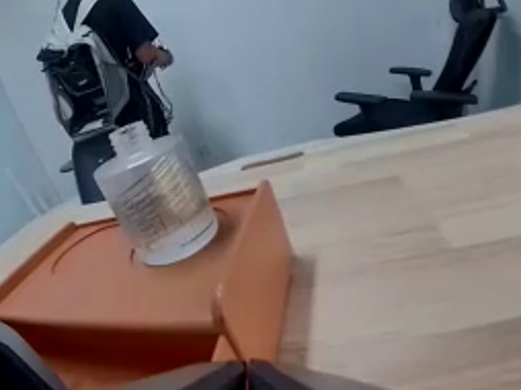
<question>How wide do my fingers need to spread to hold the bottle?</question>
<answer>roughly 0.060m</answer>
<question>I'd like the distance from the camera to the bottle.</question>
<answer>roughly 0.191m</answer>
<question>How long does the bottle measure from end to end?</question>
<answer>roughly 0.099m</answer>
